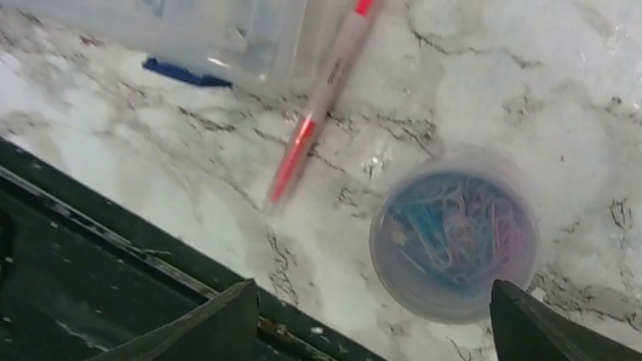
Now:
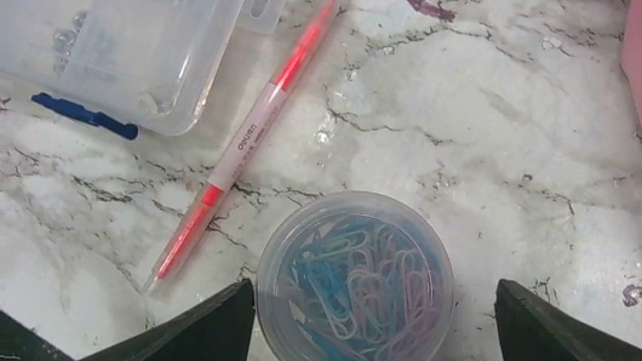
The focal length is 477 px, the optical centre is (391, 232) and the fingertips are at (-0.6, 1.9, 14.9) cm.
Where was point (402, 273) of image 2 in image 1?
[491, 218]
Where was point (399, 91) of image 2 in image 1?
[485, 8]
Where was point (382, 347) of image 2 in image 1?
[473, 273]
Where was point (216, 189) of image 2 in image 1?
[312, 123]
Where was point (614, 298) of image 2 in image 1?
out of view
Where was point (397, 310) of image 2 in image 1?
[487, 246]
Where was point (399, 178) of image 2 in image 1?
[484, 104]
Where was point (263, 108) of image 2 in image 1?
[347, 39]
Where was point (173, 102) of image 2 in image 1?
[269, 64]
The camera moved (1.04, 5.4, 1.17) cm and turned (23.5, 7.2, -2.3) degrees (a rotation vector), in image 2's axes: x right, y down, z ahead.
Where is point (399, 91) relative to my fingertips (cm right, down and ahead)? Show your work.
Match in image 1: (485, 8)
Lens distortion: small
Without the rotation = (485, 8) rotated by (-23.5, -7.2, 2.3) degrees = (422, 222)
Parallax in y = 222 - 91 = 131 px
Pixels from centre = 222 - 232 = -10 px
Depth = (focal length * move down - pixels from centre * move ahead) / parallax = (477 * 5.4 - (-10) * 1.17) / 131 = (2575.8 - (-11.7)) / 131 = 2587.5 / 131 = 19.8 cm
Right of the camera = (x - centre x) * depth / focal length = (399 - 391) * 19.8 / 477 = 0.3 cm
Down from the camera = (y - centre y) * depth / focal length = (91 - 232) * 19.8 / 477 = -5.9 cm
Offset = (right, down, depth) - fingertips = (0.3, -5.9, 19.8) - (-0.6, 1.9, 14.9) = (0.9, -7.8, 4.9) cm
Would the fingertips close on that exact spot? no
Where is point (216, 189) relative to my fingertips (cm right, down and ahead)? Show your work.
Match in image 1: (312, 123)
Lens distortion: small
Without the rotation = (312, 123) rotated by (-23.5, -7.2, 2.3) degrees = (250, 317)
Parallax in y = 317 - 189 = 128 px
Pixels from centre = 317 - 232 = 85 px
Depth = (focal length * move down - pixels from centre * move ahead) / parallax = (477 * 5.4 - 85 * 1.17) / 128 = (2575.8 - 99.45) / 128 = 2476.35 / 128 = 19.3 cm
Right of the camera = (x - centre x) * depth / focal length = (216 - 391) * 19.3 / 477 = -7.1 cm
Down from the camera = (y - centre y) * depth / focal length = (189 - 232) * 19.3 / 477 = -1.7 cm
Offset = (right, down, depth) - fingertips = (-7.1, -1.7, 19.3) - (-0.6, 1.9, 14.9) = (-6.5, -3.6, 4.4) cm
Would the fingertips close on that exact spot? no
